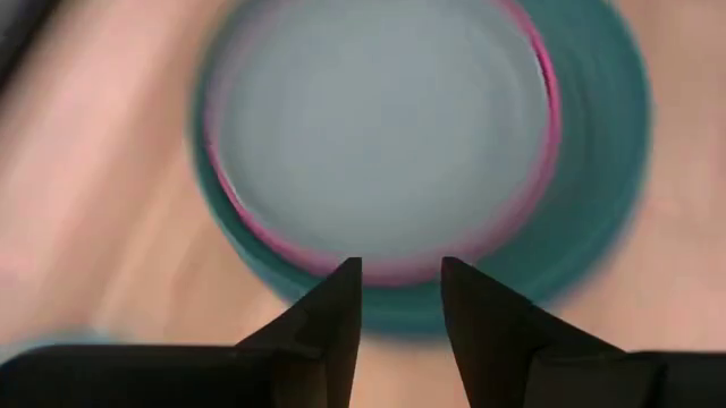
camera-to-point (533, 67) distance (millimetres) ... 220
depth reading for point (184, 171) (millimetres) ... 252
estimated depth of point (581, 204) (millimetres) ... 216
viewer distance to point (591, 303) (millimetres) ... 209
camera range to point (72, 236) (millimetres) ... 250
point (495, 326) to point (591, 303) dist (millimetres) ... 177
farther one between point (495, 326) and point (457, 130) ... point (457, 130)
